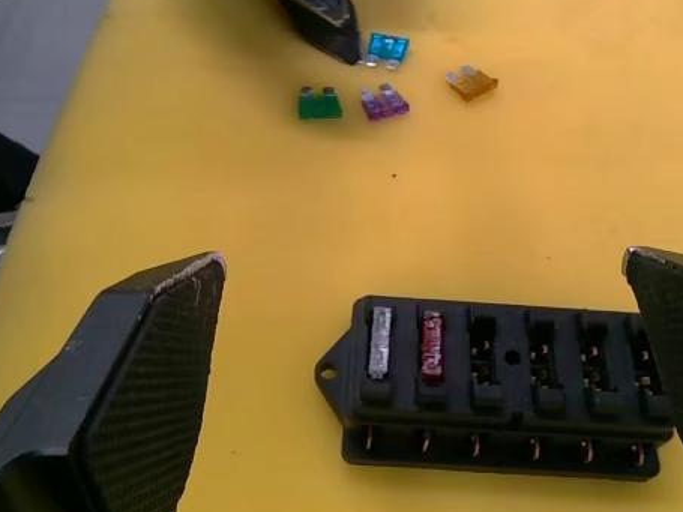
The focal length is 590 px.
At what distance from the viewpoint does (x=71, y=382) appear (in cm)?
6.5

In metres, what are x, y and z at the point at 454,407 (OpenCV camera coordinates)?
(0.034, 0.045, 0.176)

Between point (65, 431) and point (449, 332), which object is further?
point (449, 332)

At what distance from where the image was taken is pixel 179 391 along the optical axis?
8.3 centimetres

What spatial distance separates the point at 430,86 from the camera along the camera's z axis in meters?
0.284

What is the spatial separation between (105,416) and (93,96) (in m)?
0.260

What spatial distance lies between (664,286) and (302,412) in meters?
0.141

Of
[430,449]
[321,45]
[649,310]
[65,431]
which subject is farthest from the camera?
[321,45]

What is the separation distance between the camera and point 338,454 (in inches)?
7.86

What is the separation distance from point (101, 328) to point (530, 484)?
168 mm

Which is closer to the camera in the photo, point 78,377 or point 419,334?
point 78,377

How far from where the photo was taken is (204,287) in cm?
9.7

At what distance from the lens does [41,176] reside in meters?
0.264

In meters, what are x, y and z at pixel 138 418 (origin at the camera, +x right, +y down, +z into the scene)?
(-0.023, 0.019, 0.070)

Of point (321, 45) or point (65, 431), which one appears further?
point (321, 45)

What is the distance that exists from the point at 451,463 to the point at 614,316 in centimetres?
7.2

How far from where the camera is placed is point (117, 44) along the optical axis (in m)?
0.303

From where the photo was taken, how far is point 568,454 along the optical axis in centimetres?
18.6

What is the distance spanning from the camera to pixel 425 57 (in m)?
0.294

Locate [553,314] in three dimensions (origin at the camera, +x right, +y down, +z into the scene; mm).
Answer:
(70, 19, 192)

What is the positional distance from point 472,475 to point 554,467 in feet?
0.089

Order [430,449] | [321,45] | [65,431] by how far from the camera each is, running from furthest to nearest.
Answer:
[321,45] > [430,449] > [65,431]

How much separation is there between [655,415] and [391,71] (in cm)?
19.4
